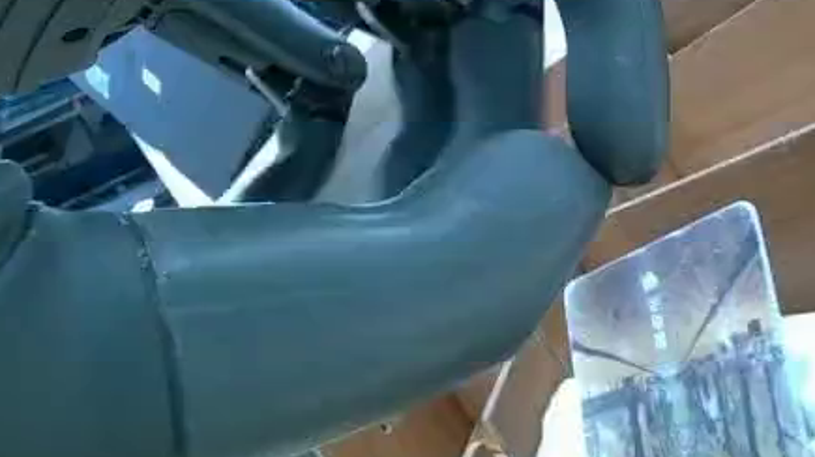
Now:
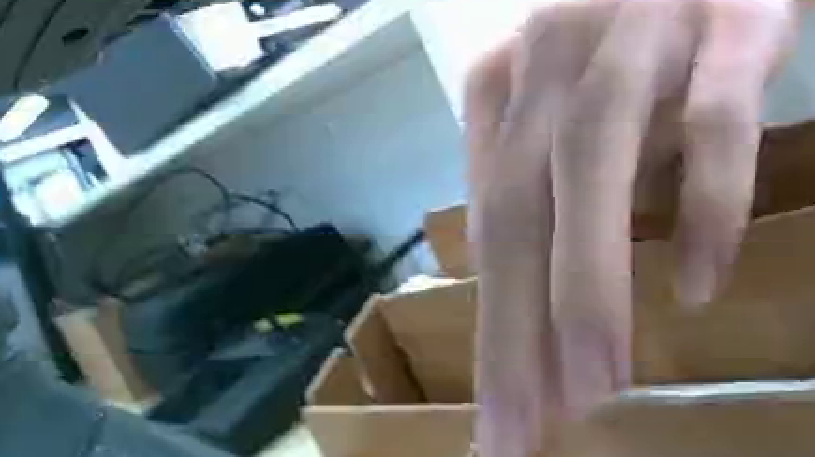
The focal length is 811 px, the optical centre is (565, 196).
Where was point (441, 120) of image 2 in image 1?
hidden
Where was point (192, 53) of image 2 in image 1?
hidden
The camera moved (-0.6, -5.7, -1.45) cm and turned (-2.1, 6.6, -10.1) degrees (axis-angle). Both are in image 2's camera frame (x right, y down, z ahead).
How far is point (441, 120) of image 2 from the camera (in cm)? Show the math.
In image 1: hidden, so can't triangulate
Estimated depth: about 70.0 cm
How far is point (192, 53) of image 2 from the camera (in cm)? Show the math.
In image 1: hidden, so can't triangulate
Estimated depth: about 55.8 cm
